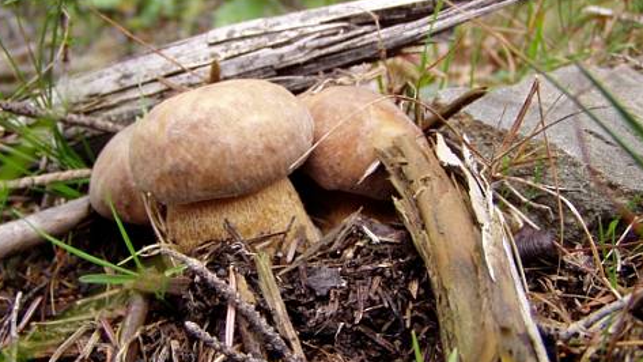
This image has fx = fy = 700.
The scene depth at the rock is 36.6 cm.
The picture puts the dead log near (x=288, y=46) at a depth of 43.4 cm.
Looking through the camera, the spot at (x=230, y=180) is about 33.0 cm away.
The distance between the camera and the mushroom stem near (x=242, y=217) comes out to 35.5 cm.
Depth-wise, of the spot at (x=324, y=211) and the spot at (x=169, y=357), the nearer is the spot at (x=169, y=357).
